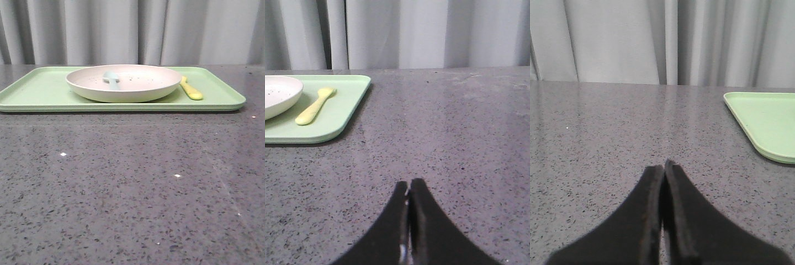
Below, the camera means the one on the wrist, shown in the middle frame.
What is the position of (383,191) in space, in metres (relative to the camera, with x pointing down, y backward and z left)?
(0.053, -0.249, 0.013)

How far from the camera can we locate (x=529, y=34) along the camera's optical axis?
0.610 m

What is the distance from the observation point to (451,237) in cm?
7.2

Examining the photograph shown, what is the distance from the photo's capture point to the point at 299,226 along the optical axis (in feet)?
0.716

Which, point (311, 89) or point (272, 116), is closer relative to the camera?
point (272, 116)

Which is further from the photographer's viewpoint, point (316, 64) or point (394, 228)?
point (316, 64)

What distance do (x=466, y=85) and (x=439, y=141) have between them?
230 mm

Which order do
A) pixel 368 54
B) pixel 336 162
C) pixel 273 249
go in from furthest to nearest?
pixel 368 54
pixel 336 162
pixel 273 249

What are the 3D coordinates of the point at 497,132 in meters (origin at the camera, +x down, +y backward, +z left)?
(0.000, -0.339, -0.127)

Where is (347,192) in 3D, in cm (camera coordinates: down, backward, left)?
(5.4, -25.2, 4.6)

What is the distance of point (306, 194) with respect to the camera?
25.2cm

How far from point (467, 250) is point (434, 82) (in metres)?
0.496

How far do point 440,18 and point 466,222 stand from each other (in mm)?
511

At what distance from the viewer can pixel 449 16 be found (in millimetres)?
604

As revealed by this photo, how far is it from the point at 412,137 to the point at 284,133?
0.165m

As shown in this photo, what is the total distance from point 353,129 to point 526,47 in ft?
1.595

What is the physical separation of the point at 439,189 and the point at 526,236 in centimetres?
7.9

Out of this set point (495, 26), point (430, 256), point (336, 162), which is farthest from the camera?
point (495, 26)

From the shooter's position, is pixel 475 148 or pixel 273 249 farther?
pixel 475 148

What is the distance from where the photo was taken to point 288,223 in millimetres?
222

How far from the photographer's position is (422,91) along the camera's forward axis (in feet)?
1.614

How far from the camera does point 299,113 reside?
16.44 inches

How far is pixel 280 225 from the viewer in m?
0.221
